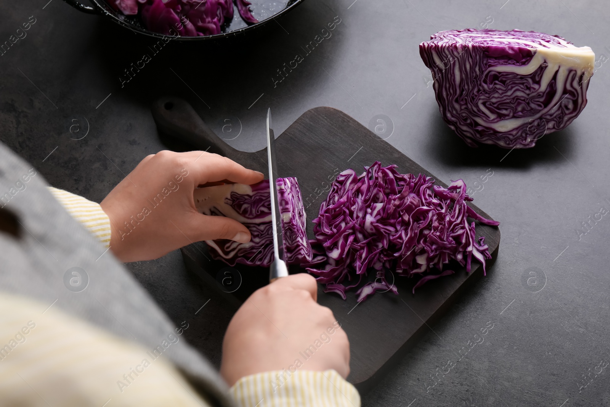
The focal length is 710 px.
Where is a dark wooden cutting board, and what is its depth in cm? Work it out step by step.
Pixel: (316, 173)
Endpoints: (174, 97), (426, 332)
Apparent size = sqrt((426 - 174)^2 + (332 - 97)^2) = 345 px
Physical size ≈ 34.6 cm
Depth = focal length * physical size / apparent size = 710 * 34.6 / 345 = 71.2 cm
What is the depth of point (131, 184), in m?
0.677
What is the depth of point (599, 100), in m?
0.810
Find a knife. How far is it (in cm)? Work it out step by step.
Pixel: (276, 222)
Endpoints: (269, 109), (279, 277)
Apparent size = sqrt((279 - 269)^2 + (277 - 109)^2) = 168 px
Physical size ≈ 14.8 cm
Depth = focal length * physical size / apparent size = 710 * 14.8 / 168 = 62.5 cm
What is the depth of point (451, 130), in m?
0.801
